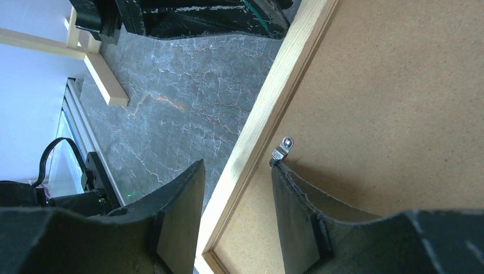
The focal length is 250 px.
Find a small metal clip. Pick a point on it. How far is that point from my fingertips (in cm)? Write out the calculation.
Where the fingertips would meet: at (238, 165), depth ≈ 15.0 cm
Small metal clip: at (283, 149), depth ≈ 15.1 cm
Ahead = object depth - fingertip depth = 15.1 - 15.0 = 0.1 cm
Right of the fingertips ≈ 2.8 cm
Down from the fingertips ≈ -0.9 cm
Straight-line distance = √(ahead² + right² + down²) = √(0.1² + 2.8² + (-0.9)²) = 2.9 cm
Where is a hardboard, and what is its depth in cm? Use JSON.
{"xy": [382, 121], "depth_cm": 11.5}
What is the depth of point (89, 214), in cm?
31.4
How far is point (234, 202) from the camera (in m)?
0.178
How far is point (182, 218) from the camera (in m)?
0.088
